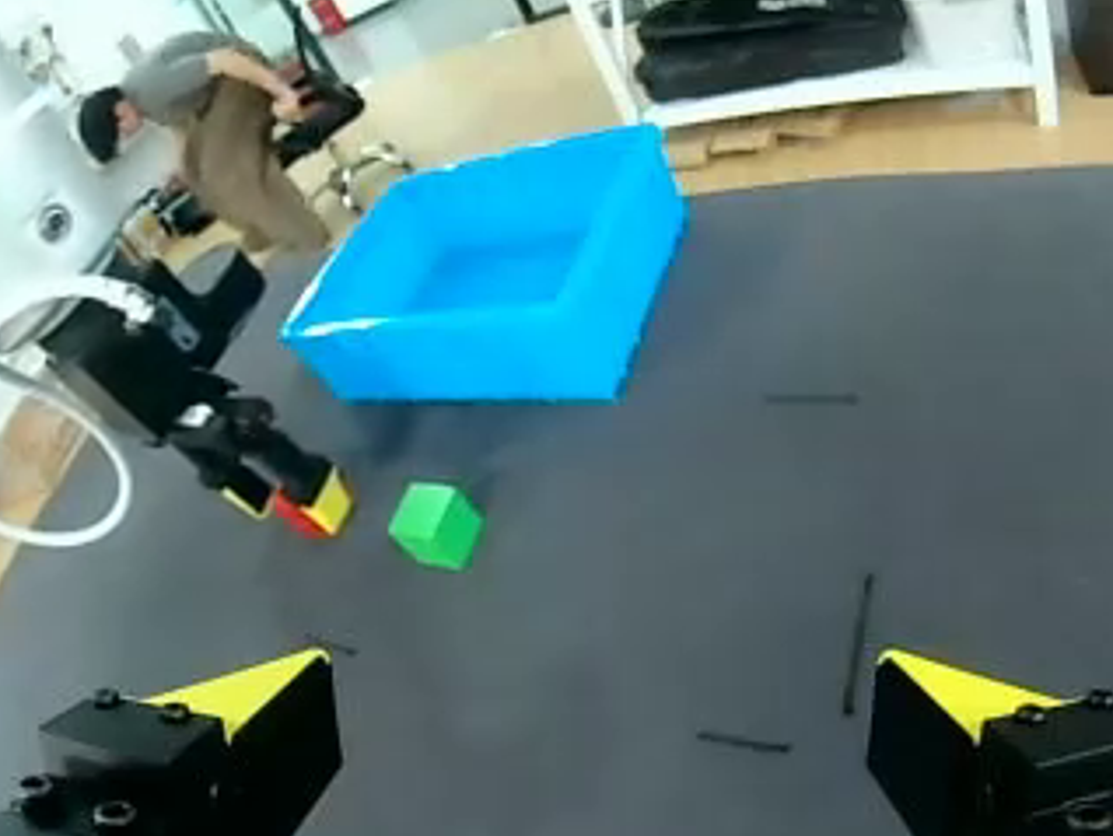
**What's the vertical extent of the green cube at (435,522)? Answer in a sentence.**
Its top is 2.8 centimetres up.

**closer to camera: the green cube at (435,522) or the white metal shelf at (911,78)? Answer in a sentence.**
The green cube is closer.

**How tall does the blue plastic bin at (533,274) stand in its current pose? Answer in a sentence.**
It stands 7.3 centimetres high.

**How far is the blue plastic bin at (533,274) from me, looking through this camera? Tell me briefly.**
About 50.1 centimetres.

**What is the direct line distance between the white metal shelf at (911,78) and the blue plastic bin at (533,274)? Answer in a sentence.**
It comes to 148.1 centimetres.

